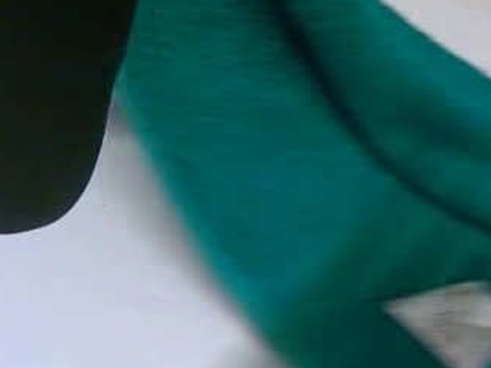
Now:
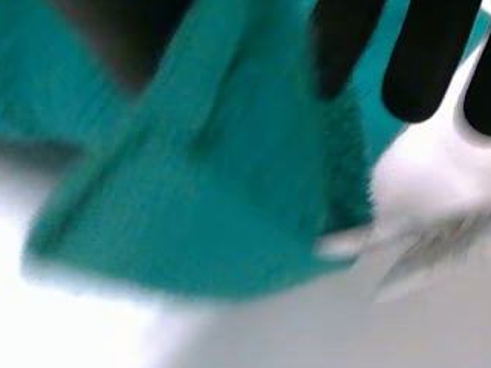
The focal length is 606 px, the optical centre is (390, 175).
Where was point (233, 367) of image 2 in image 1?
out of view
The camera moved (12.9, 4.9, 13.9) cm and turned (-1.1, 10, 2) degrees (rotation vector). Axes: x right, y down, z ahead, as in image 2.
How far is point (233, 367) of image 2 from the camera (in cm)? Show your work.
In image 1: out of view, so can't triangulate
Depth by eye ~ 14.0 cm
